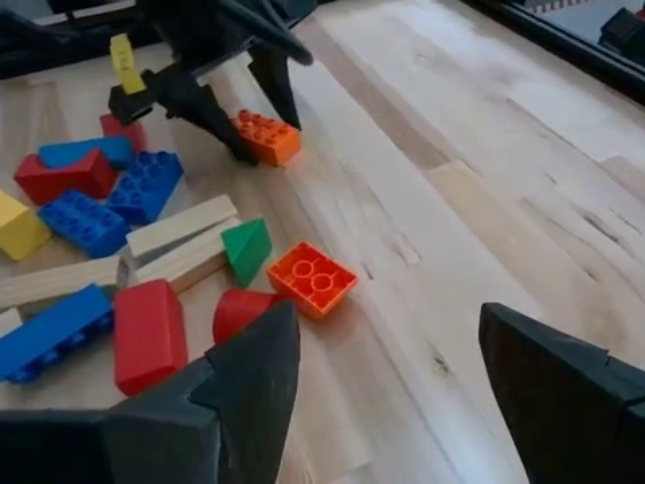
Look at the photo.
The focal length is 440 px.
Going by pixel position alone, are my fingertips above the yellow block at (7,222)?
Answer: No
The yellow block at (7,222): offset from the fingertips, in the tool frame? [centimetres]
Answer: Left: 24.9 centimeters, then down: 3.5 centimeters, then forward: 18.9 centimeters
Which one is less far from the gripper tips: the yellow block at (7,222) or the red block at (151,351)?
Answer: The red block
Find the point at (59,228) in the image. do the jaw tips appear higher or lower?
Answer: Lower
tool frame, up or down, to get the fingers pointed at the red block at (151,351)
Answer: Down
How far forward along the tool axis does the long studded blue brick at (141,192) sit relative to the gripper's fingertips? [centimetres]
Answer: 21.8 centimeters
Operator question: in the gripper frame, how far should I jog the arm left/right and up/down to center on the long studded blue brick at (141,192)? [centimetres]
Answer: Left: 16.7 centimeters, then down: 2.1 centimeters
